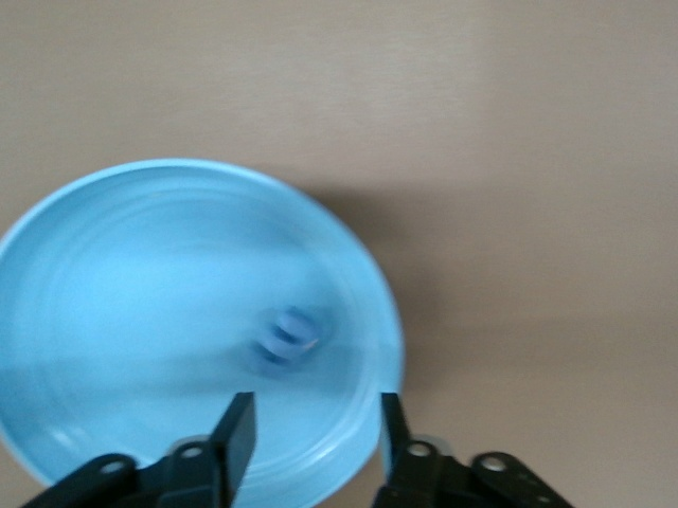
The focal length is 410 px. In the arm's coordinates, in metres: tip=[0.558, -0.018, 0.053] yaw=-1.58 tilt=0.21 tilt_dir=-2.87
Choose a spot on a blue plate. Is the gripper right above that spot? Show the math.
Blue plate: at (127, 318)
Where the gripper would land: (316, 350)
Offset right in the image ≈ -0.094 m
Offset up in the image ≈ 0.022 m
Image right, in the arm's axes = (cos(yaw), sin(yaw)) = (cos(-1.58), sin(-1.58)) = (-0.009, -1.000)
Image up, in the arm's axes = (-sin(yaw), cos(yaw)) = (1.000, -0.009)
Move = offset right × image right + offset up × image up = -0.094 × (-0.009, -1.000) + 0.022 × (1.000, -0.009) = (0.023, 0.094) m
Target = tip + move = (0.558, -0.018) + (0.023, 0.094) = (0.581, 0.076) m
Length of the move = √(0.023² + 0.094²) = 0.097 m
Lined up (within 0.02 m)? 0.097 ≥ 0.02, so no
